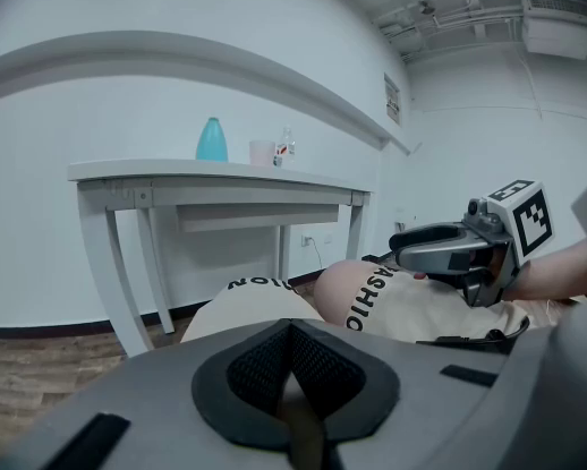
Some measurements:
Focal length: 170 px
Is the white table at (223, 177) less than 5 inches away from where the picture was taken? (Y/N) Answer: N
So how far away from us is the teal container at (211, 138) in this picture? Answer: The distance from the camera to the teal container at (211, 138) is 13.8 inches.
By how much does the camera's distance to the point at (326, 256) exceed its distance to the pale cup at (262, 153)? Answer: Depth-wise, the point at (326, 256) exceeds the pale cup at (262, 153) by 40.1 inches.
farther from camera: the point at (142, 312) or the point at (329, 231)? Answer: Of the pair the point at (142, 312) and the point at (329, 231), the one farther out is the point at (329, 231).
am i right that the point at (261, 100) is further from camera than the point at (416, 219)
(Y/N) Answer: N
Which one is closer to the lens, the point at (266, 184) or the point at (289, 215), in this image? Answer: Checking the point at (266, 184) against the point at (289, 215), the one with less depth is the point at (266, 184).
